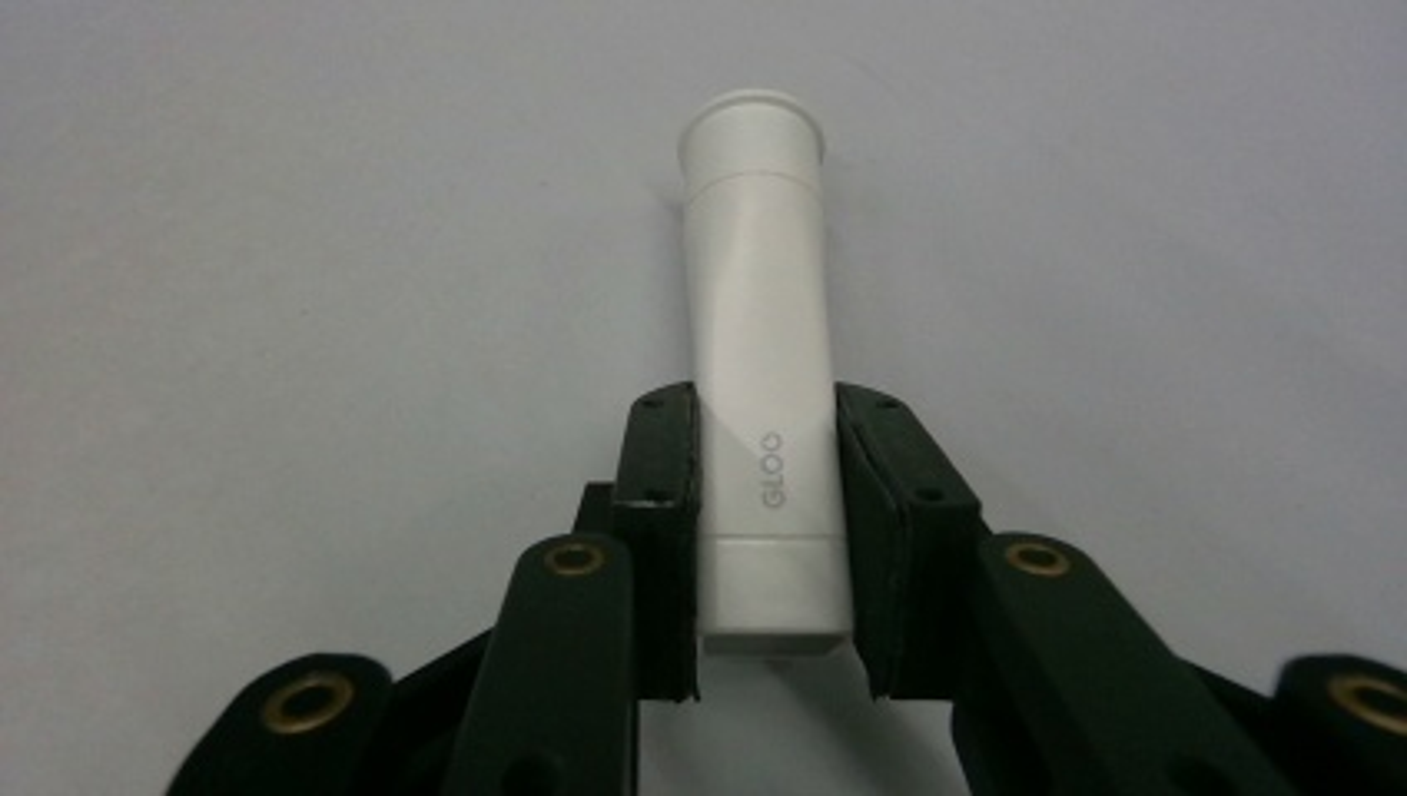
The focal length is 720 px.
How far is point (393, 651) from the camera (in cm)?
10.3
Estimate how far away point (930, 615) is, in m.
0.068
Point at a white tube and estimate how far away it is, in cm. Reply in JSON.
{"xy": [774, 572], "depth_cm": 7.6}
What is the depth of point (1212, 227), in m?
0.142
